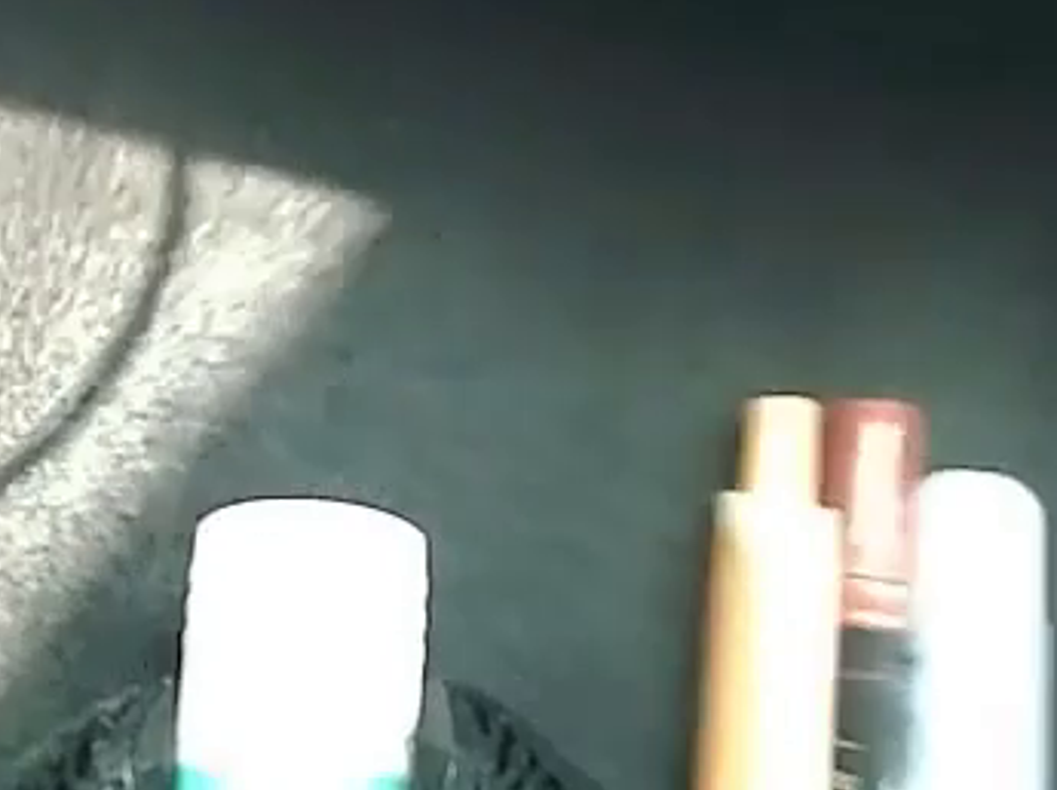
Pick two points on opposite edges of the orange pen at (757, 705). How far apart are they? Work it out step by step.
Real span ≈ 1.5 cm
Edge pixels: (700, 703), (834, 710)
Span in pixels = √((834 - 700)² + (710 - 703)²) = 134 px
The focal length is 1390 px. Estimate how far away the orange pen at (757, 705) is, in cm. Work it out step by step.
Depth = focal length × real span / span in pixels = 1390 × 1.5 / 134 = 15.6 cm
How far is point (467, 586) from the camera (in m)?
0.17
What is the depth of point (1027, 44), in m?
0.19
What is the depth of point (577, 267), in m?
0.18
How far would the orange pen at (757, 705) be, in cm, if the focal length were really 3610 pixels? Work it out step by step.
Depth = focal length × real span / span in pixels = 3610 × 1.5 / 134 = 40.4 cm
